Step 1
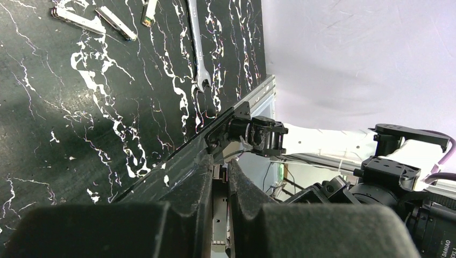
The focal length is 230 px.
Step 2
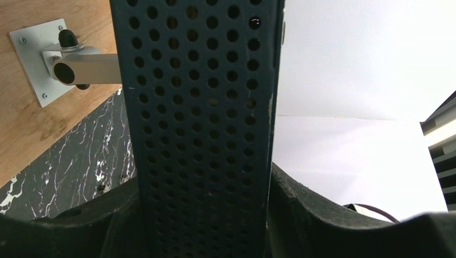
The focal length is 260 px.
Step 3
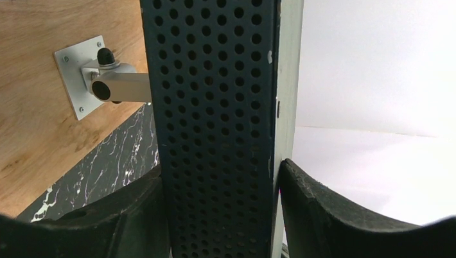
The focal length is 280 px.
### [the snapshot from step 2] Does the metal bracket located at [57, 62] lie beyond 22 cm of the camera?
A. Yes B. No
A. Yes

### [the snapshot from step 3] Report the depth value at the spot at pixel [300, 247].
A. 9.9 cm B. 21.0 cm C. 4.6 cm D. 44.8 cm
A. 9.9 cm

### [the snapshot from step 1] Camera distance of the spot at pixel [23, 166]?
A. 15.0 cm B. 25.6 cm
B. 25.6 cm

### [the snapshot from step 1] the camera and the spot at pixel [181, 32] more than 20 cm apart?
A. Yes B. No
A. Yes

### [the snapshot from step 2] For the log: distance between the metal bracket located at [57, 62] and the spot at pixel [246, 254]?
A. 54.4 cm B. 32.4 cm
B. 32.4 cm

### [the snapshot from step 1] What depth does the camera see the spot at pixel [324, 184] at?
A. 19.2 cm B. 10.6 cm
A. 19.2 cm

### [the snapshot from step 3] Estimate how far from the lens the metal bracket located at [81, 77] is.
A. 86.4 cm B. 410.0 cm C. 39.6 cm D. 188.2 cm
C. 39.6 cm

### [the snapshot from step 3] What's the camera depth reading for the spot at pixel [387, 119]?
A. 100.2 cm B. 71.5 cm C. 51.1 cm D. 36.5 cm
A. 100.2 cm

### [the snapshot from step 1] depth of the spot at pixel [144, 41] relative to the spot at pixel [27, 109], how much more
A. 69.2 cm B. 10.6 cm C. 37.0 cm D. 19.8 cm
B. 10.6 cm

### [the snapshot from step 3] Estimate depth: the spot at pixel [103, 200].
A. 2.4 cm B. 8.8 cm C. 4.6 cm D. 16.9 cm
B. 8.8 cm

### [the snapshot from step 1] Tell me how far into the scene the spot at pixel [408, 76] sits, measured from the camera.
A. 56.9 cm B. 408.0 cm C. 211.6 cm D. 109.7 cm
A. 56.9 cm

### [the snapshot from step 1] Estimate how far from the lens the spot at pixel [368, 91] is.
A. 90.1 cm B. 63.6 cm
B. 63.6 cm

